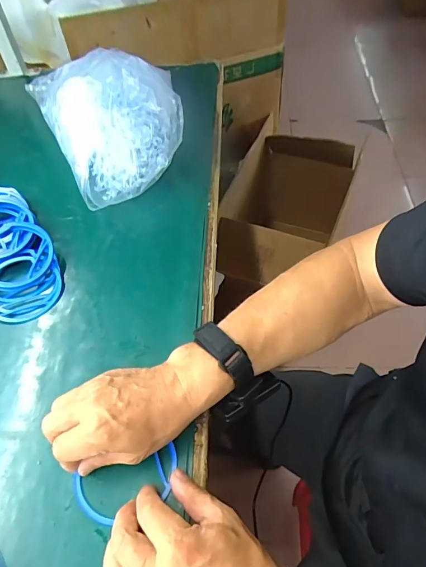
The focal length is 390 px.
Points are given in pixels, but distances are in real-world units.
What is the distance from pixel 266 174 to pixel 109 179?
97.7cm

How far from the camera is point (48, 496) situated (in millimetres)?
342

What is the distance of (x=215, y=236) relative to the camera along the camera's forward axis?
0.531 meters

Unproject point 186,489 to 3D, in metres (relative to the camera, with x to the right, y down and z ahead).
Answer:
(-0.023, 0.175, 0.317)

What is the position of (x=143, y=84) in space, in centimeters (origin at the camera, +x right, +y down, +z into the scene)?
(-9.9, -28.4, 58.0)

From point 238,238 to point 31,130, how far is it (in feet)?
1.693

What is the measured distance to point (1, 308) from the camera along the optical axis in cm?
47.4

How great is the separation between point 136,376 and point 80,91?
0.397 meters

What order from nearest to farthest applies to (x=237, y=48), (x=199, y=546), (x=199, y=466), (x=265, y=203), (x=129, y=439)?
(x=199, y=546) → (x=129, y=439) → (x=199, y=466) → (x=237, y=48) → (x=265, y=203)

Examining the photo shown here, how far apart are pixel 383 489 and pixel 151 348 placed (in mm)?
270

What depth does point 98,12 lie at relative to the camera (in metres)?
0.891

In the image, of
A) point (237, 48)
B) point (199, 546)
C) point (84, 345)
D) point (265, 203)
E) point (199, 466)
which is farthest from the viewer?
point (265, 203)

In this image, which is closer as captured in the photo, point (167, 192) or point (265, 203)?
point (167, 192)

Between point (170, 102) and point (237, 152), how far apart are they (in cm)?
75.0

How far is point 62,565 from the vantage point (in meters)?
0.308

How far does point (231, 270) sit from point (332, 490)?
681 mm

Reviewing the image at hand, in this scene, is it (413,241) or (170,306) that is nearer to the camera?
(413,241)

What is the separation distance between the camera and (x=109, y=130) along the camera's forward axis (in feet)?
1.844

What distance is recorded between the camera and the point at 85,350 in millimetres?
436

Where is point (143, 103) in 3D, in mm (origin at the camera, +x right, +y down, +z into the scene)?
(-100, -257, 579)

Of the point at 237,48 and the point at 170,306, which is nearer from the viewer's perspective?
the point at 170,306

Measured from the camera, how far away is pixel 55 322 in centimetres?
46.2

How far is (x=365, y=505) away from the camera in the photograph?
1.297ft
